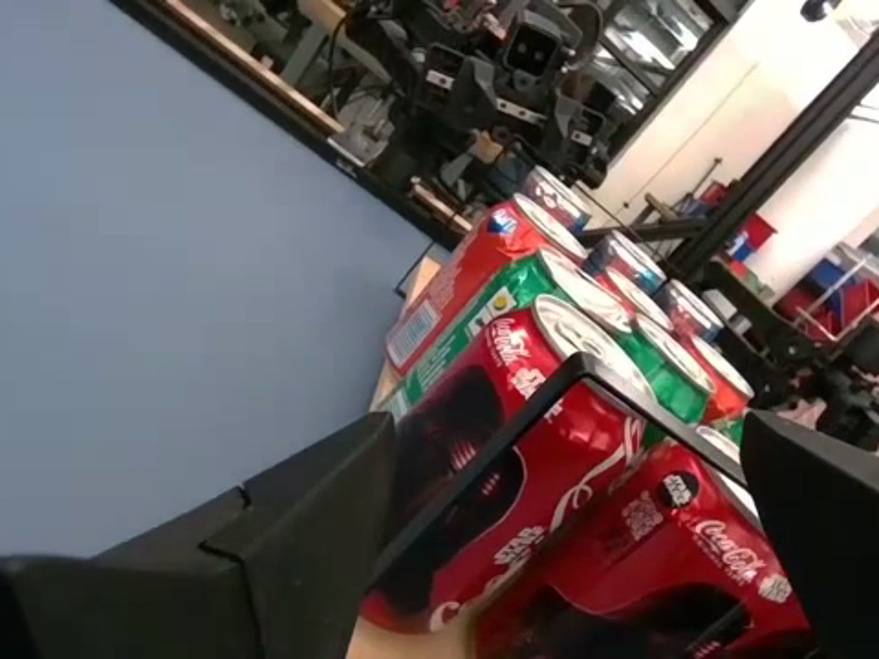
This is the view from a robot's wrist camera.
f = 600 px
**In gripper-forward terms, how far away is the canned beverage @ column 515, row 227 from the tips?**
21 centimeters

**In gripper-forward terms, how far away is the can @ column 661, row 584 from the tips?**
6 centimeters

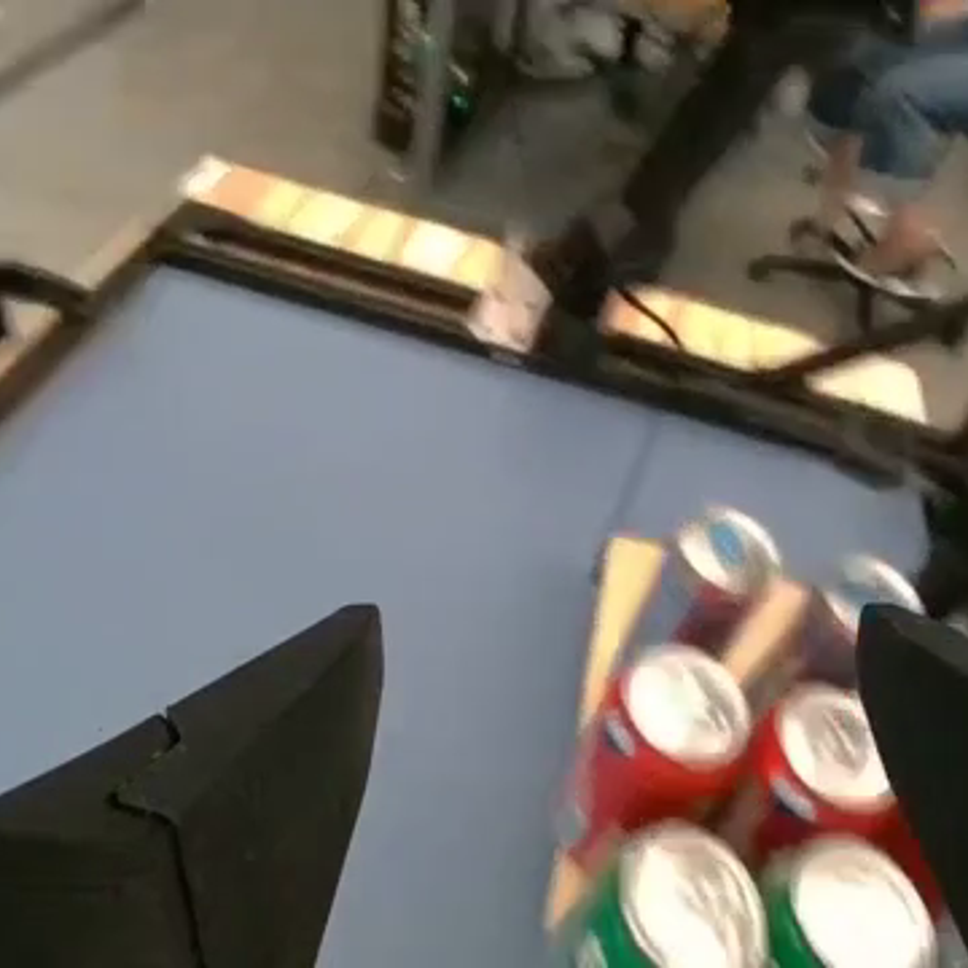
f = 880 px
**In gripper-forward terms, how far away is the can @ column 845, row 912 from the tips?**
16 centimeters

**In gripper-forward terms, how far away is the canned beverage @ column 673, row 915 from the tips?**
14 centimeters

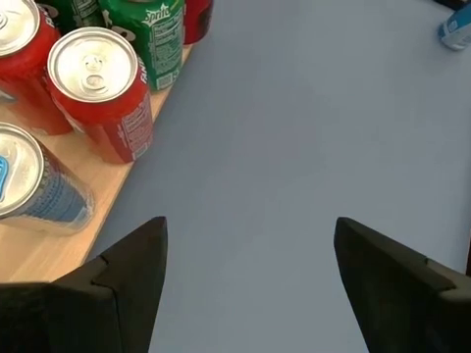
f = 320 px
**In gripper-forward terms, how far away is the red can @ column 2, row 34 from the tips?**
12 centimeters

